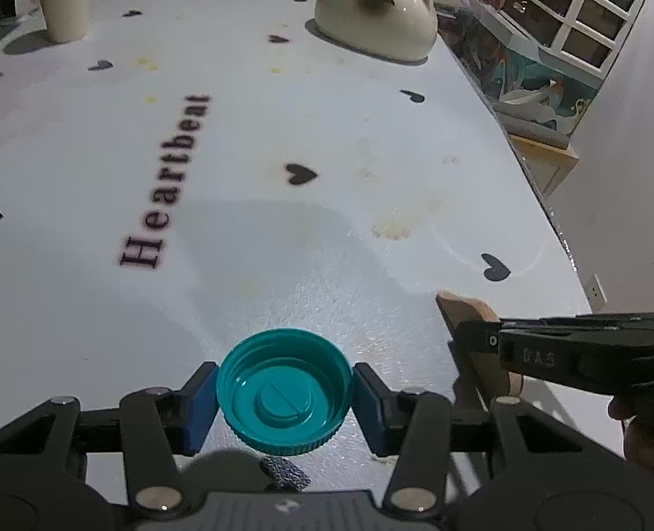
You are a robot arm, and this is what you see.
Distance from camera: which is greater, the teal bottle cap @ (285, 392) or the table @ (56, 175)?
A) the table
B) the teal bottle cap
A) the table

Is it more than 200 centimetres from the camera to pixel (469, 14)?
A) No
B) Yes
A) No

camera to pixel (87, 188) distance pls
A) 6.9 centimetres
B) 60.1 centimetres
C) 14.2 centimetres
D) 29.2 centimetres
D) 29.2 centimetres

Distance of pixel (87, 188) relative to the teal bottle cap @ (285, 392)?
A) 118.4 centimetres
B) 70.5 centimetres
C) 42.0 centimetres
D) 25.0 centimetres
D) 25.0 centimetres

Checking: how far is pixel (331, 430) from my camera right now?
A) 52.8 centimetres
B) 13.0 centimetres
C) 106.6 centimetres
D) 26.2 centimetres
B) 13.0 centimetres

